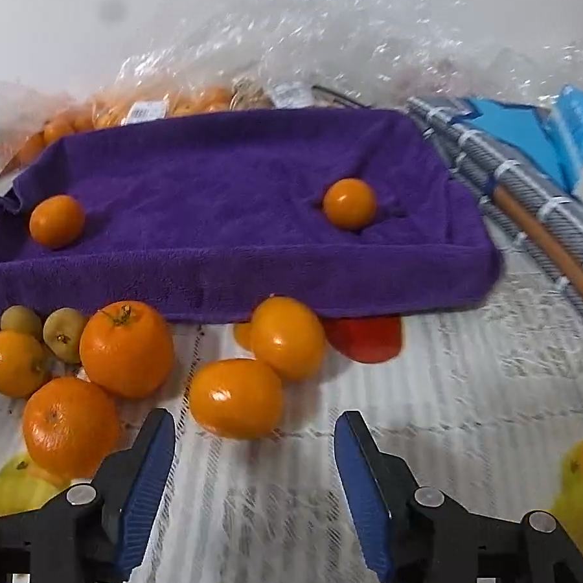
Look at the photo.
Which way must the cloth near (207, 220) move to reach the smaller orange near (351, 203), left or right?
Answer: right
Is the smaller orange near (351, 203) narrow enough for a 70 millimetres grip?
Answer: yep
